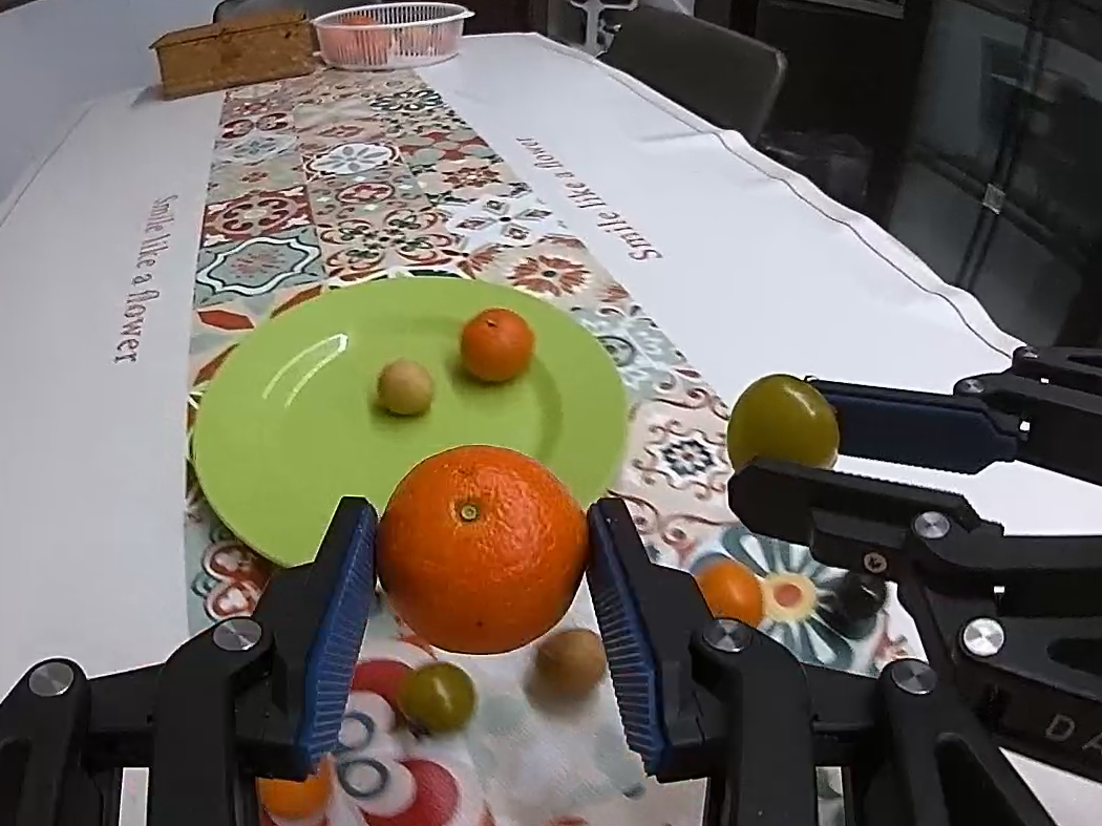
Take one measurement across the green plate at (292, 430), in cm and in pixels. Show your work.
True size ≈ 22.3 cm
Edge pixels: (191, 451), (613, 365)
Size in the image = sqrt((613 - 191)^2 + (451 - 365)^2) = 431 px
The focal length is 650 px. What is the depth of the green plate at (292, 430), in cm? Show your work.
Distance from the camera = focal length * true size / size in the image = 650 * 22.3 / 431 = 33.6 cm
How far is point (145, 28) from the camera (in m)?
1.573
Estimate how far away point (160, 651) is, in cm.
22.9
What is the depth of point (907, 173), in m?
1.289
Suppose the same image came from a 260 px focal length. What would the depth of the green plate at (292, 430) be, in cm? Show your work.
Distance from the camera = focal length * true size / size in the image = 260 * 22.3 / 431 = 13.5 cm
